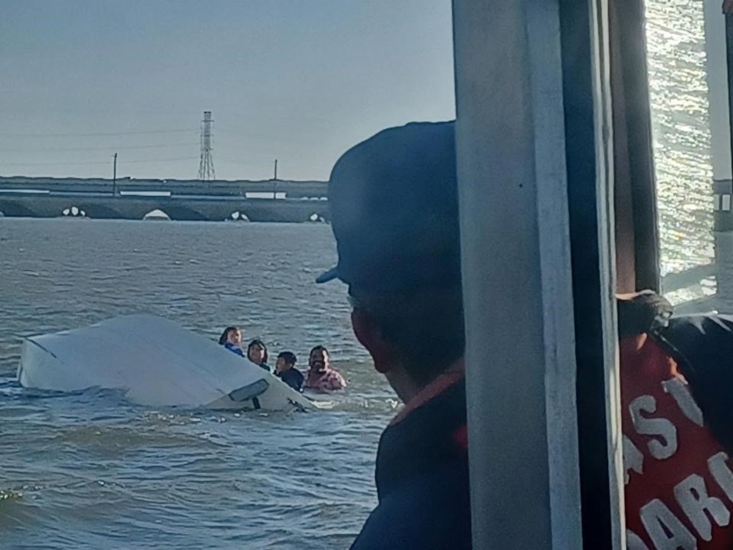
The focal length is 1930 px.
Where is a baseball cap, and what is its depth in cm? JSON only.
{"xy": [397, 211], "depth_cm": 190.2}
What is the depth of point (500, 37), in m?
1.673
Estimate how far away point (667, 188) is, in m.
2.379
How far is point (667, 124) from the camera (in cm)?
236.0
